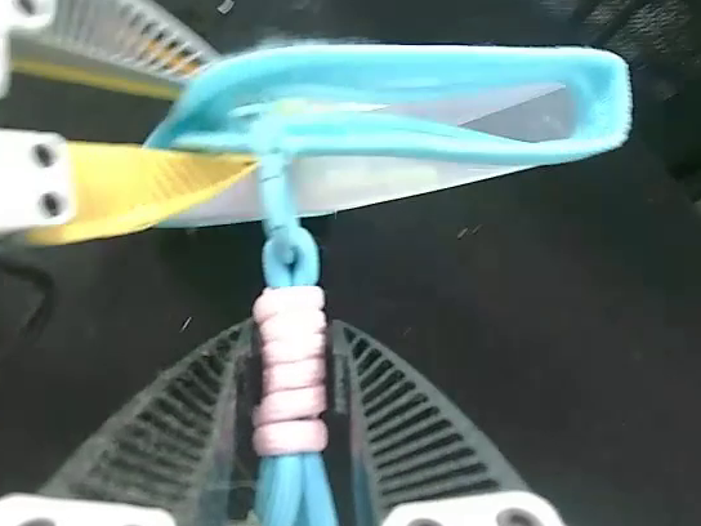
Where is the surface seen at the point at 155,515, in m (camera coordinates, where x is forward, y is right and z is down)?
(0.073, -0.024, 0.031)

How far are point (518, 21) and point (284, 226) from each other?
0.41m

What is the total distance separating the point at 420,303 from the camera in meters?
0.36

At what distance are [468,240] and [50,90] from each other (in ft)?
0.89

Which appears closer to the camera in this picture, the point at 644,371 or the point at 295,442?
the point at 295,442

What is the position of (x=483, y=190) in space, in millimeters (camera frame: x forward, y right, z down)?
(402, 91, -50)

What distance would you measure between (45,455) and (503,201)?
0.31m

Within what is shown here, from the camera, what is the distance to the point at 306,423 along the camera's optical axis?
0.13 meters

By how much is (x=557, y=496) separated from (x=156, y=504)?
31.4cm

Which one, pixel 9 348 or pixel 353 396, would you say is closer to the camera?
pixel 353 396

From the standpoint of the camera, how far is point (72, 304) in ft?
0.98

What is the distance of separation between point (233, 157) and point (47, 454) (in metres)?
0.20

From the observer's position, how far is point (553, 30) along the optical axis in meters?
0.48

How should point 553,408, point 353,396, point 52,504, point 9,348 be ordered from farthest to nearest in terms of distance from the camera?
point 553,408
point 9,348
point 353,396
point 52,504

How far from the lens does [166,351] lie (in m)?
0.30

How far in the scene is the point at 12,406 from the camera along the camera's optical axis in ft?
0.90

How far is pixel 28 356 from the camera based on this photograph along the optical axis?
28.4 centimetres

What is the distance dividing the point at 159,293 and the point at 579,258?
0.902 feet

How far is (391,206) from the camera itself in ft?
1.23

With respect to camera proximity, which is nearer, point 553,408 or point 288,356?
point 288,356

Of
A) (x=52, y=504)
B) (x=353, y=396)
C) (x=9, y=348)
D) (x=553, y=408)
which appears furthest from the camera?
(x=553, y=408)

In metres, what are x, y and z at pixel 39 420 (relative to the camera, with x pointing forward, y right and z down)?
(0.276, -0.148, 0.075)

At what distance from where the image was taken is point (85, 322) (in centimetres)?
29.8
